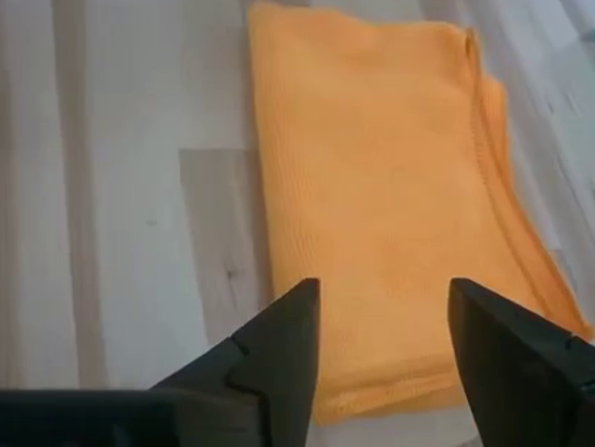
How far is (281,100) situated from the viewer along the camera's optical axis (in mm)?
229

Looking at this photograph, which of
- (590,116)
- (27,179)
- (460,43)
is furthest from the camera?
(590,116)

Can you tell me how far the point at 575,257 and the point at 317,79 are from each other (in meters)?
0.19

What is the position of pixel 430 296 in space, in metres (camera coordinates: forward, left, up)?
(0.213, -0.062, -0.034)

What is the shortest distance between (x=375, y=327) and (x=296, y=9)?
0.18 m

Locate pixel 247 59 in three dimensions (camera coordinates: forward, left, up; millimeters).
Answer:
(239, 25, 84)

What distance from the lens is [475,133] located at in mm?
268

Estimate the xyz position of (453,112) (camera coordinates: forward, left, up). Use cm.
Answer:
(26.8, -9.3, 6.6)

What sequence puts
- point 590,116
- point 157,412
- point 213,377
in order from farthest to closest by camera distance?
point 590,116
point 213,377
point 157,412

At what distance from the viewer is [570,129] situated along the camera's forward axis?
322 millimetres

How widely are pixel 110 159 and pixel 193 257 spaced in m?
0.05

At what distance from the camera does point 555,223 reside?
27.8 cm

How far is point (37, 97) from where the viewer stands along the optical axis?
19.3 centimetres

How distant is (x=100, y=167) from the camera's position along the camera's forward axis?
0.629 ft

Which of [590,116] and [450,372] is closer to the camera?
[450,372]

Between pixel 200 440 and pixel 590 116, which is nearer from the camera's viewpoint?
pixel 200 440

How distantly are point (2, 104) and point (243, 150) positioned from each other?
94 mm

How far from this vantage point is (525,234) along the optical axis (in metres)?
0.25

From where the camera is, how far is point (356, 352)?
0.18 metres

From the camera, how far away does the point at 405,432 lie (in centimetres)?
19.4

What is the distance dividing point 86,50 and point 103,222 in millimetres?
81

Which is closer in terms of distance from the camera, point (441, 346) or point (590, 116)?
point (441, 346)

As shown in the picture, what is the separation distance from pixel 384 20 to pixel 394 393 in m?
0.23
